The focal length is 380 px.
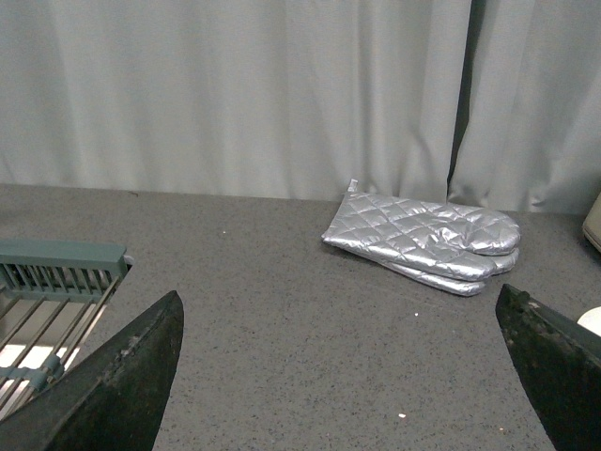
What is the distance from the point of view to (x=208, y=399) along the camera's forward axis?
34.8 cm

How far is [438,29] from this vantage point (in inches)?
19.38

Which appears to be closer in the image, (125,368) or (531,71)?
(125,368)

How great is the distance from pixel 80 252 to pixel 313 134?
37.5 centimetres

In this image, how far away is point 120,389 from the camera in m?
0.069

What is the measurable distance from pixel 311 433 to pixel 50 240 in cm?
47.5

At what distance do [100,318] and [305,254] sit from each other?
27.0 cm

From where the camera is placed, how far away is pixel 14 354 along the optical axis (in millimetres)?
435

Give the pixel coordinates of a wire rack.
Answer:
[46,309]

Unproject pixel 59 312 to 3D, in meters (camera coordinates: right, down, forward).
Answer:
(-0.320, 0.108, 0.494)

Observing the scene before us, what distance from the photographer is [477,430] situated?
0.334 metres

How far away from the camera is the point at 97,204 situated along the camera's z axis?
627mm

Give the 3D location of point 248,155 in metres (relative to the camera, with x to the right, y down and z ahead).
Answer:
(-0.085, -0.125, 0.619)

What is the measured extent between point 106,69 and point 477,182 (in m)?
0.606

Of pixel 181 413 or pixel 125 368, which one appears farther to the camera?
pixel 181 413

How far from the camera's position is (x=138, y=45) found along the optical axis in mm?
531

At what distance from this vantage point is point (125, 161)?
25.04 inches

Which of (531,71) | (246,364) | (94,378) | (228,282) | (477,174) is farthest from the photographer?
(477,174)
